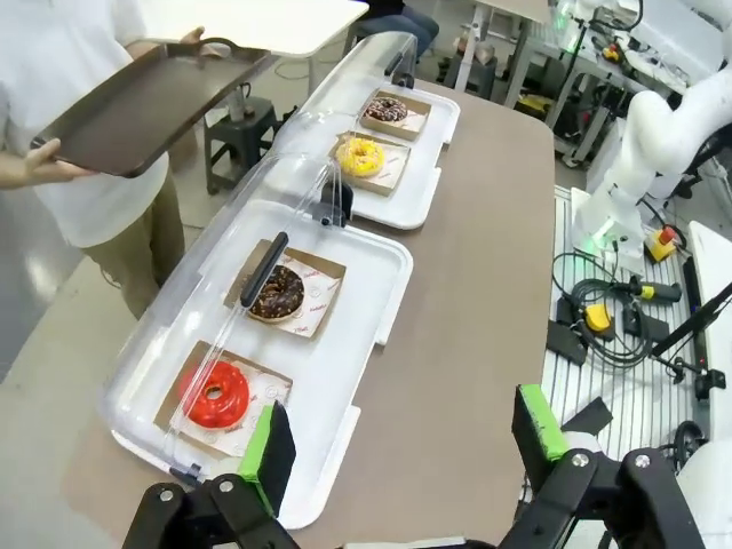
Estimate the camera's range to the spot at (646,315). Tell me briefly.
About 878 mm from the camera.

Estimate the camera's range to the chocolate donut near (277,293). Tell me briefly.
About 604 mm from the camera.

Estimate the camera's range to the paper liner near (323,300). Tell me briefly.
About 623 mm from the camera.

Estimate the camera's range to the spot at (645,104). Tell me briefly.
About 702 mm from the camera.

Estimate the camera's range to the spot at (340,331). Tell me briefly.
About 608 mm from the camera.

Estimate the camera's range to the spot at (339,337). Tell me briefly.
About 602 mm from the camera.

